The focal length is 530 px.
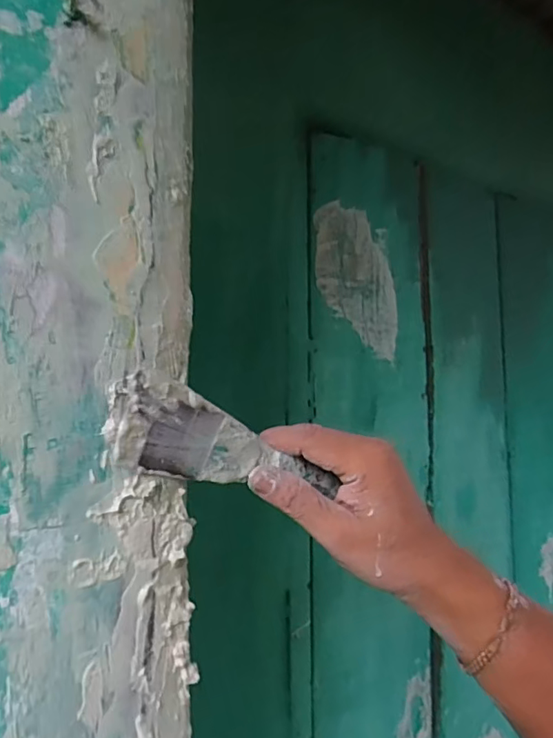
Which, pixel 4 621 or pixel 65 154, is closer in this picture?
pixel 4 621

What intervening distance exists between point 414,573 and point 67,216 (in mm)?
255

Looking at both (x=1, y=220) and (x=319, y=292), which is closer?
(x=1, y=220)

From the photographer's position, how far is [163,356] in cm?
27.2

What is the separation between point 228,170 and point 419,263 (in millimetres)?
312

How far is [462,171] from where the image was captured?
2.865 feet

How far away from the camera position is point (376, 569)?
0.29 meters

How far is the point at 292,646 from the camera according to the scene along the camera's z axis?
0.60m

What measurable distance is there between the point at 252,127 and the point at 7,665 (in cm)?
57.8

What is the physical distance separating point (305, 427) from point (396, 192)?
0.55 metres

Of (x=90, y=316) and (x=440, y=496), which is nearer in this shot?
(x=90, y=316)

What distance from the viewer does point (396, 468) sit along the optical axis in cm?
31.5

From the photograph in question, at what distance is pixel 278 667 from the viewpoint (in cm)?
59.7

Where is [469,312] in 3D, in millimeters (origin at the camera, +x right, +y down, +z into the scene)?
(300, -88, 825)

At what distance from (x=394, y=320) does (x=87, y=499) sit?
55.4cm

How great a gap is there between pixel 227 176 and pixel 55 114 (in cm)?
37.1

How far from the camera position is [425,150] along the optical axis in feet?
2.66

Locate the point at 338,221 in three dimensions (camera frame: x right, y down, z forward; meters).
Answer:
(0.081, -0.193, 0.694)

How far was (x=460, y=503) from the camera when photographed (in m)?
0.77

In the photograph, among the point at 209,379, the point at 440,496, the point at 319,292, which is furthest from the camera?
the point at 440,496

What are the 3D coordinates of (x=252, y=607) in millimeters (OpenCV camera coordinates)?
(-27, 271, 602)

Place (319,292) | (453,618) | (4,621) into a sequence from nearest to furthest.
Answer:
(4,621)
(453,618)
(319,292)

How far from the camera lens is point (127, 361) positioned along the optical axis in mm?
258
